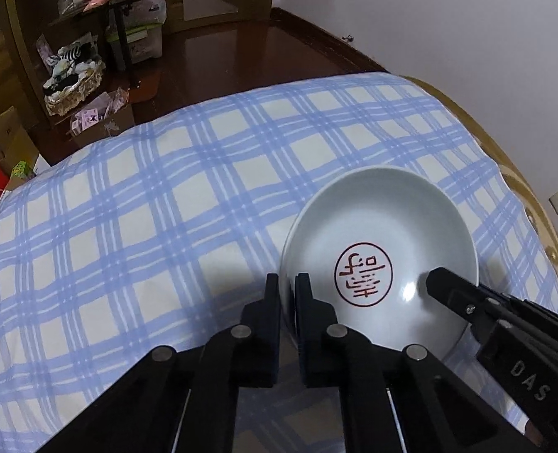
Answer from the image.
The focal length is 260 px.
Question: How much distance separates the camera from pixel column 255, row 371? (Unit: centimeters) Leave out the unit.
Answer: 6.8

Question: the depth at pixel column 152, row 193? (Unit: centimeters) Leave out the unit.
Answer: 17.7

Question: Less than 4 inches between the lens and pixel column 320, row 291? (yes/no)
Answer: No

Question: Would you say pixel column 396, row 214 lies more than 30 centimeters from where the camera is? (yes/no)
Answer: No

